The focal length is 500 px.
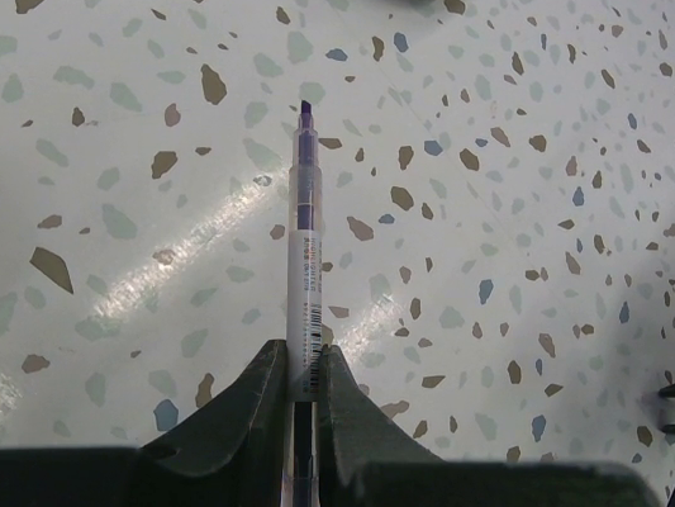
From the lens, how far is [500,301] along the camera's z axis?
0.35 m

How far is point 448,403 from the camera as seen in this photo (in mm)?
317

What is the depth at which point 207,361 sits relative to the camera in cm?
25.9

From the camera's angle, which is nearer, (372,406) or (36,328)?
(372,406)

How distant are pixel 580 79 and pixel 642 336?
0.758ft

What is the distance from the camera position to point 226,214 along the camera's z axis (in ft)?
0.92

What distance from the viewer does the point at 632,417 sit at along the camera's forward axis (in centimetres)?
38.6

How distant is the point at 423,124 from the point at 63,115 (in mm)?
229

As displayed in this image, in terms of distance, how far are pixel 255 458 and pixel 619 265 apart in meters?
0.43

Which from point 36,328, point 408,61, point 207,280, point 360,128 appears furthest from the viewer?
point 408,61

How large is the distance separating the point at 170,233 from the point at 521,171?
270 millimetres

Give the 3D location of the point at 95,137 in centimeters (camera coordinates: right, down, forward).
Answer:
(-12.8, -6.1, 25.9)

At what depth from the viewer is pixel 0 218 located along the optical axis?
0.762ft

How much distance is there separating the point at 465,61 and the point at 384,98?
89 millimetres

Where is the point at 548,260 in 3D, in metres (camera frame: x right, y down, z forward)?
(0.163, 0.006, 0.382)

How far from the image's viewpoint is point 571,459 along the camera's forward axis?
0.35 m

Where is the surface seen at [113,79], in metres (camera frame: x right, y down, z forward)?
(-0.122, -0.095, 0.269)

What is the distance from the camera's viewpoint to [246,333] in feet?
0.89

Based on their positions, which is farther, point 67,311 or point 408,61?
point 408,61

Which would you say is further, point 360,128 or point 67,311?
point 360,128

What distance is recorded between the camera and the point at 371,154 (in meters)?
0.33

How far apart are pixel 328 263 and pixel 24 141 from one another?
0.567 feet

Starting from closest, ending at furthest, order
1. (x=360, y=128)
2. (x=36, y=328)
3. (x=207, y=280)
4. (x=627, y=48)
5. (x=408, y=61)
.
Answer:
1. (x=36, y=328)
2. (x=207, y=280)
3. (x=360, y=128)
4. (x=408, y=61)
5. (x=627, y=48)
